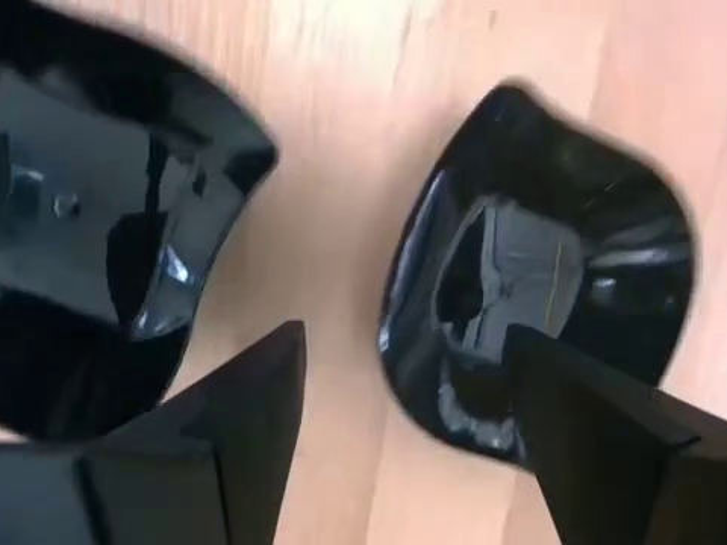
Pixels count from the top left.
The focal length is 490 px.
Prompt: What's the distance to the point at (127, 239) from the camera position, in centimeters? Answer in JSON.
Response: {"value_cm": 12.8}

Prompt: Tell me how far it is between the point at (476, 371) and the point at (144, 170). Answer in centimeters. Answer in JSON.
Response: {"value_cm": 10.4}

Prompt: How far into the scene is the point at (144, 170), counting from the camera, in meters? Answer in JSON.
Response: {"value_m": 0.125}

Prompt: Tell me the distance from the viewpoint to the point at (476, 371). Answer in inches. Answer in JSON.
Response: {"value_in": 5.4}

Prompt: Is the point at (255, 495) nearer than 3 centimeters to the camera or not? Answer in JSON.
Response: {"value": false}

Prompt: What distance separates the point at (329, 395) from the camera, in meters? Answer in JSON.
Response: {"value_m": 0.148}

